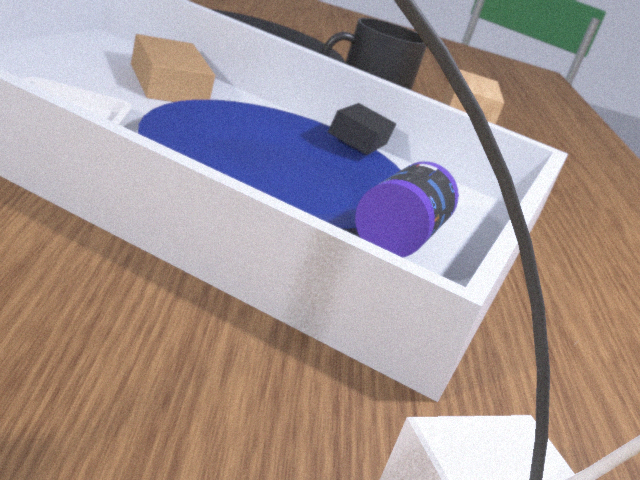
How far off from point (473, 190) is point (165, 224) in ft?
1.348

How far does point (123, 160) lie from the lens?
519 mm

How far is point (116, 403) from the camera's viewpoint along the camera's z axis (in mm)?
399

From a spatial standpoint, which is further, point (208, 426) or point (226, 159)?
point (226, 159)

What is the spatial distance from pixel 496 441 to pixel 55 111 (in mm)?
367

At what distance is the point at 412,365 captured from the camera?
477 mm

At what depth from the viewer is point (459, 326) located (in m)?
0.454

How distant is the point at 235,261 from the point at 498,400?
7.77 inches

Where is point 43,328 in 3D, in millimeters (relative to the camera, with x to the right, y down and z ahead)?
(-159, 51, 434)

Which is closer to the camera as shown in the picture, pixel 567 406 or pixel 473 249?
pixel 567 406

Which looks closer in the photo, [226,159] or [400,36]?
[226,159]

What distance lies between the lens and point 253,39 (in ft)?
2.876

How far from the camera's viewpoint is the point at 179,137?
27.50 inches

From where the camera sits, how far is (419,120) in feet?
2.710

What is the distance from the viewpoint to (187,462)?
377 millimetres

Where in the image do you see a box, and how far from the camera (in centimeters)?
[361, 128], 75.2 centimeters

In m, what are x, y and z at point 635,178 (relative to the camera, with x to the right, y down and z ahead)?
(0.443, -0.086, 1.059)

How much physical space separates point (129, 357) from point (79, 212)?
6.35 inches
